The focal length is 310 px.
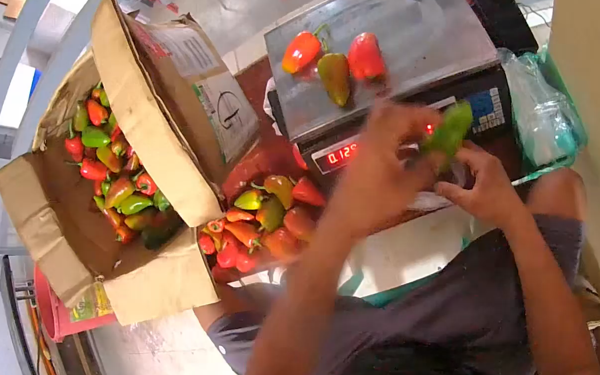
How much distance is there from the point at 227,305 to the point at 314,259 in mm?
333

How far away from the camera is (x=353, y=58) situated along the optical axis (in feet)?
1.302

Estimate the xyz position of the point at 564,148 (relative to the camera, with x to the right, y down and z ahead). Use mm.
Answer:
(418, -69, 354)

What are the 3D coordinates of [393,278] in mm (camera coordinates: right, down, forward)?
(293, 291, 910)

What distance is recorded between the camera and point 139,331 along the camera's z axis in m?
1.538

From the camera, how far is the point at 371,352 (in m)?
0.385

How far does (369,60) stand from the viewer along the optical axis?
0.393 meters

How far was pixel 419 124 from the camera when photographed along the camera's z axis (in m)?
0.279

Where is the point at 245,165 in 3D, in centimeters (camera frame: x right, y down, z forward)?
(-11.9, -4.8, 65.7)

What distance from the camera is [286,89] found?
0.487 metres

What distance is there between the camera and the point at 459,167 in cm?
38.6

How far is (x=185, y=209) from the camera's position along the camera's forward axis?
349 millimetres

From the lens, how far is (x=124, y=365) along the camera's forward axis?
5.535 ft
